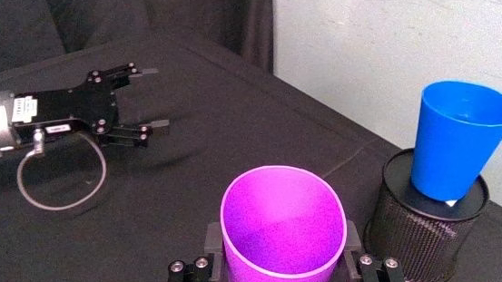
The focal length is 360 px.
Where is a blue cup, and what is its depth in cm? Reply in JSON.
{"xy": [467, 112], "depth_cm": 28.6}
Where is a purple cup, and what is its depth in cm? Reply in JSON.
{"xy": [282, 214], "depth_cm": 17.4}
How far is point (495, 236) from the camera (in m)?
0.368
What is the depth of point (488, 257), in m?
0.349
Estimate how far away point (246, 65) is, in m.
0.689
